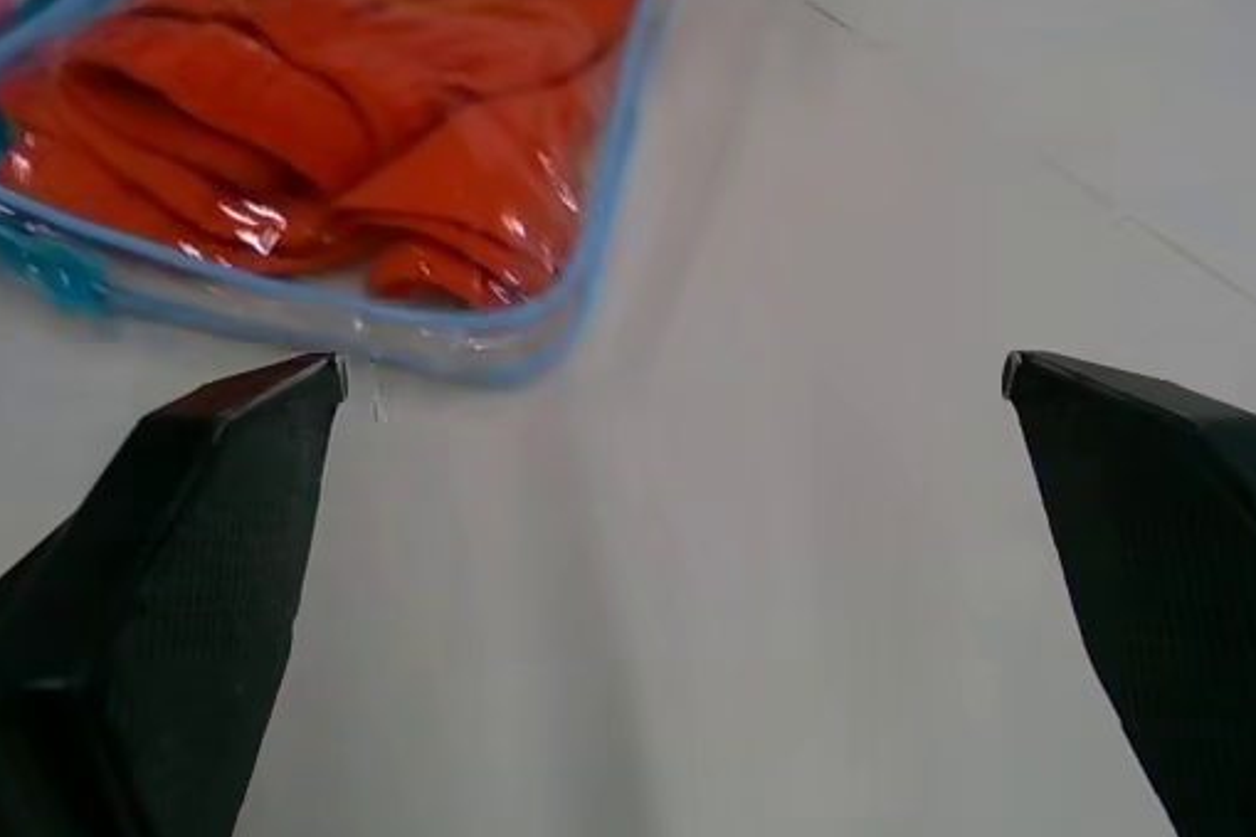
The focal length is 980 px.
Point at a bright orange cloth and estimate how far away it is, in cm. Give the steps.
Position in the image: (302, 104)
Opposite edges: (111, 14), (592, 135)
Span in the image = √((592 - 111)² + (135 - 14)²) = 496 px
Physical span ≈ 14.2 cm
Depth = focal length · physical span / span in the image = 980 · 14.2 / 496 = 28.1 cm
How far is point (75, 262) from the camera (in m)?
0.248
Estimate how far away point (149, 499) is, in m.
0.066
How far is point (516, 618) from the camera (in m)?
0.226
